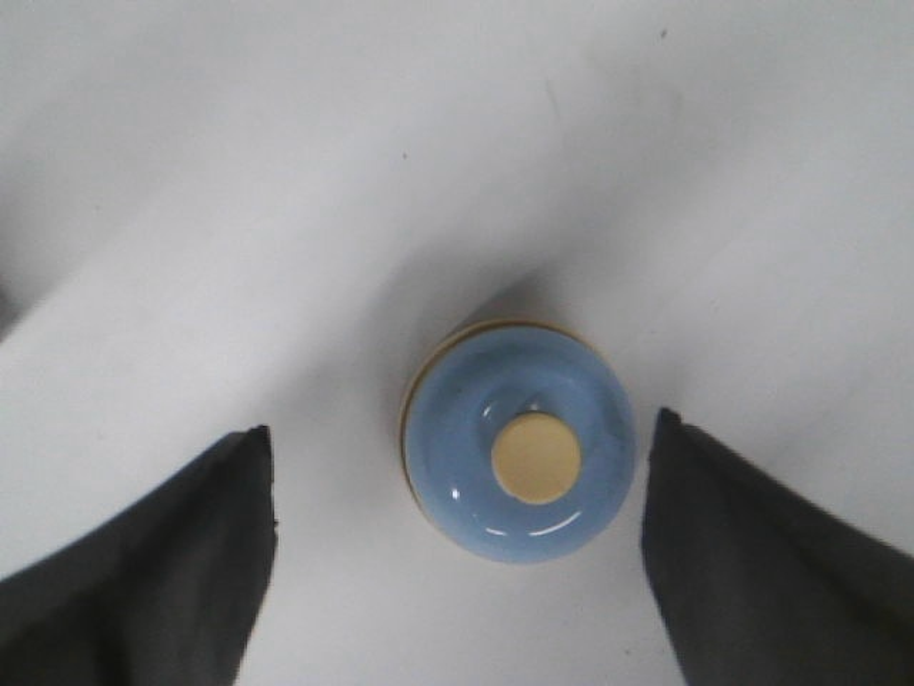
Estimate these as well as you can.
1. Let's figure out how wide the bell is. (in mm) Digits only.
56
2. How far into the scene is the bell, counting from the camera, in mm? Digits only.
158
